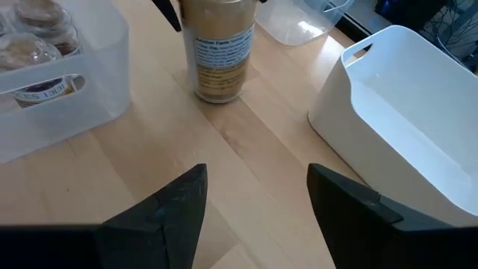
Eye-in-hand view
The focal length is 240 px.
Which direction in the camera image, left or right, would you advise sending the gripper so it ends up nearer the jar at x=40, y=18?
Left.
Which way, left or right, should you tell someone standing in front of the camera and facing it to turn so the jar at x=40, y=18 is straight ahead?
Right.
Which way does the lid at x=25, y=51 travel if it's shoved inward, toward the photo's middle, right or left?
Right.
